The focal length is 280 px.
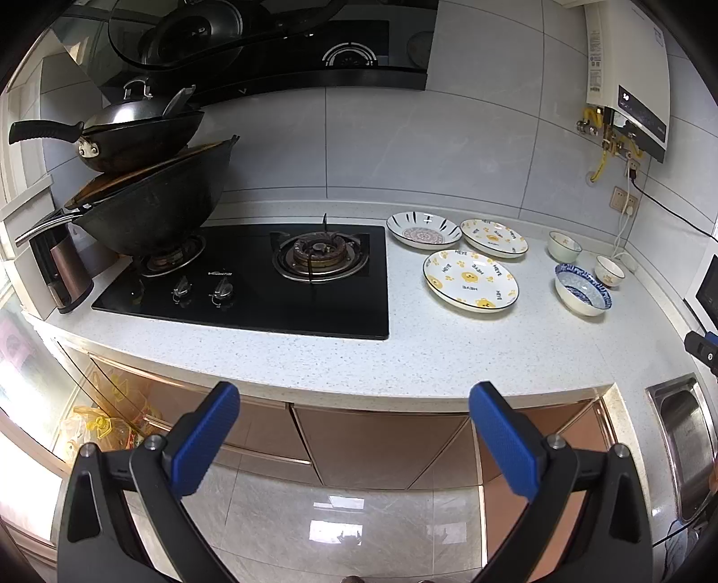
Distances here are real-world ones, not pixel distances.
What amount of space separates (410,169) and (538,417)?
66.3 centimetres

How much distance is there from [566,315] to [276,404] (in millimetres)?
589

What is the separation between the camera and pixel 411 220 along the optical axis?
723 mm

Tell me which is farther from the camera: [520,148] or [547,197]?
[547,197]

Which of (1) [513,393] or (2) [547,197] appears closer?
(1) [513,393]

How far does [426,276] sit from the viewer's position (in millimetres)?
509

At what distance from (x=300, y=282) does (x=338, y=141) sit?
1.344 ft

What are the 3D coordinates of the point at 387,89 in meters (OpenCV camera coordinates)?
(0.077, -0.531, 0.532)

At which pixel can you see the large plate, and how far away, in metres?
[470, 280], 0.525 metres

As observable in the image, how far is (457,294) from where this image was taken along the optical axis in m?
0.49

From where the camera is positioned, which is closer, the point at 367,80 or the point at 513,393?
the point at 513,393

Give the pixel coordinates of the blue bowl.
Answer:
(582,296)

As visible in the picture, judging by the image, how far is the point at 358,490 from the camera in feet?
2.87

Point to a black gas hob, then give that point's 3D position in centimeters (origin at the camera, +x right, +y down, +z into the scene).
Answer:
[251, 278], at (-20.9, -4.7, 52.3)

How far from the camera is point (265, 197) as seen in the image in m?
0.75

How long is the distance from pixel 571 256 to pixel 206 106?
1117 millimetres

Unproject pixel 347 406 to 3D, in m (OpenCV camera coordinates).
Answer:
(-0.012, 0.144, 0.361)

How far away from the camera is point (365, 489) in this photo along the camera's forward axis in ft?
2.86

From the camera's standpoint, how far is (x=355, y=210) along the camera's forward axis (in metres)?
0.75

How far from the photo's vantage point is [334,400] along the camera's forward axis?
1.165 ft
